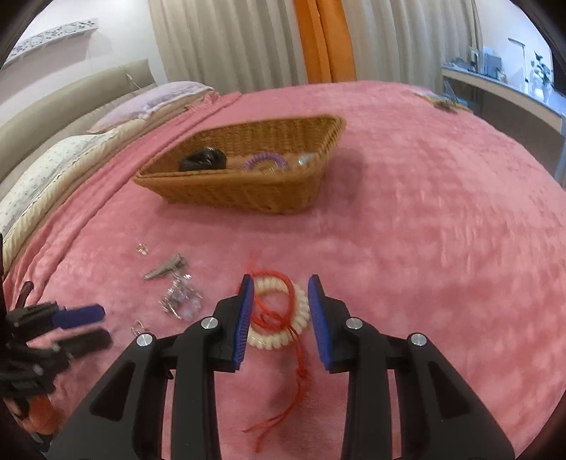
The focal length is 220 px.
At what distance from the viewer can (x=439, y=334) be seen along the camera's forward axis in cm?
10.5

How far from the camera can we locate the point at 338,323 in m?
0.08

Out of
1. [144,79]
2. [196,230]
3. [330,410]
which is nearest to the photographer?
[330,410]

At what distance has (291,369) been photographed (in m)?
0.12

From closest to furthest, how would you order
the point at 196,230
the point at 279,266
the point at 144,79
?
the point at 279,266
the point at 196,230
the point at 144,79

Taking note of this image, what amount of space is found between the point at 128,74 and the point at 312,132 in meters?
1.69

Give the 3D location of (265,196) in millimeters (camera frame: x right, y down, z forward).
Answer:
(-15, -31, 201)

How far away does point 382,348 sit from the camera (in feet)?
0.20

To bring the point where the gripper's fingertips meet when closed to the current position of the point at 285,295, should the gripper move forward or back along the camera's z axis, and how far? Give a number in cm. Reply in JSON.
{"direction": "forward", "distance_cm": 2.7}

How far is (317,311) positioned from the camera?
9.0 cm

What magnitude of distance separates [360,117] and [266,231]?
0.40m

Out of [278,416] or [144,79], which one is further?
[144,79]

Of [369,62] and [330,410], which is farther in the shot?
[369,62]

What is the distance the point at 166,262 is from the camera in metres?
0.20

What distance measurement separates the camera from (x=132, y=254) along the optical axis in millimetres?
229

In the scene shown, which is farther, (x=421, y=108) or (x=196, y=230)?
(x=421, y=108)

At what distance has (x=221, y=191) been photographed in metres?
0.22

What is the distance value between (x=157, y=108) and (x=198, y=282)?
0.99 meters

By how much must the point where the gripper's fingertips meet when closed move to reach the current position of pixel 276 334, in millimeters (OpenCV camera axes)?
(-5, 32, 3)

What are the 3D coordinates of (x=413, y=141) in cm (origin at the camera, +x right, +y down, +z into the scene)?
(23.4, -15.9, 31.6)

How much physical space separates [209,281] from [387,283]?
0.14 metres

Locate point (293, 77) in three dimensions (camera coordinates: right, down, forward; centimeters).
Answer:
(9.4, -131.5, 154.8)

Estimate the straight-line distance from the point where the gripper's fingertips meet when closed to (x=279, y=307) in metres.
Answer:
0.03

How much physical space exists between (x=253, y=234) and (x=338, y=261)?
8.8cm

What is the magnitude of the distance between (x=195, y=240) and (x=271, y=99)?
2.749ft

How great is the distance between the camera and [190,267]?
0.20 metres

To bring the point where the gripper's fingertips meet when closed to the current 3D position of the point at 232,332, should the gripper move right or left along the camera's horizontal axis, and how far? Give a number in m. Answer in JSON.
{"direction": "left", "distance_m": 0.020}
